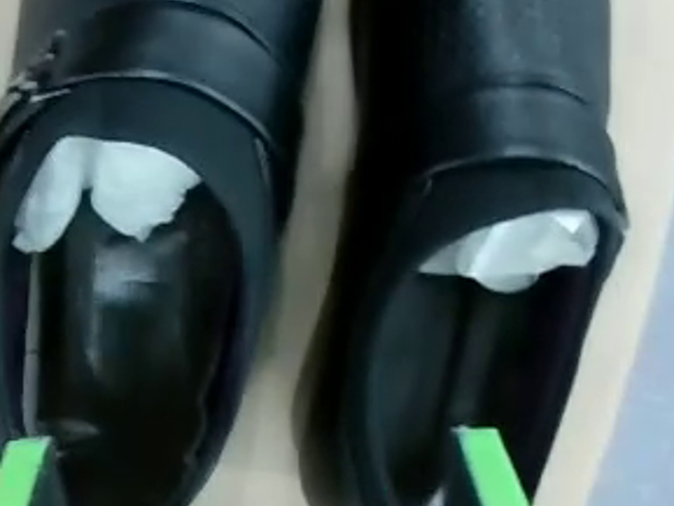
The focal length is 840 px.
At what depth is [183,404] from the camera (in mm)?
209

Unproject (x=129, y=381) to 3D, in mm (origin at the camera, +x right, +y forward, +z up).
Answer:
(-52, 210, -33)

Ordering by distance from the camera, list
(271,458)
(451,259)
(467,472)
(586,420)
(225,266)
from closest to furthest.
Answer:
(467,472)
(225,266)
(451,259)
(271,458)
(586,420)

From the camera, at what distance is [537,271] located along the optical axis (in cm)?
23.2

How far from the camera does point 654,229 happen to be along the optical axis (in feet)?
1.053

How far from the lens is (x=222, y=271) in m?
0.203

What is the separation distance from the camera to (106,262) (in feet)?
0.685

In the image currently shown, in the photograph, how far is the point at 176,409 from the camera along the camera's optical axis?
20.9cm

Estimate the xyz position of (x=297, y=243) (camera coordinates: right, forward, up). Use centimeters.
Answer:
(-1.3, 29.0, 0.3)

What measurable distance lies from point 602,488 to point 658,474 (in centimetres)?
11.9

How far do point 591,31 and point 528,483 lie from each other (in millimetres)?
133

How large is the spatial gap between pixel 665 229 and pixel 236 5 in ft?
0.667

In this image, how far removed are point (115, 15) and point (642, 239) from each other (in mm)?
221

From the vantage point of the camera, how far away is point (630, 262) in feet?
1.053

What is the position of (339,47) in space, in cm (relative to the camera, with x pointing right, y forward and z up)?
(0.1, 28.0, 6.9)

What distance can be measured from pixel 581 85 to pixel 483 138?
4.1 centimetres

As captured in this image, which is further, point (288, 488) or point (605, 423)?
point (605, 423)

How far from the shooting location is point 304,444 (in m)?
0.281

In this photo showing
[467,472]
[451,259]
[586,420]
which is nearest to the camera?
[467,472]

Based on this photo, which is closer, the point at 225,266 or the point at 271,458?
the point at 225,266

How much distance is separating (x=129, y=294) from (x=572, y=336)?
0.124 m

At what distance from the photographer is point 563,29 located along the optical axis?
22.9 centimetres

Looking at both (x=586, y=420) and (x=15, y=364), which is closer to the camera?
(x=15, y=364)
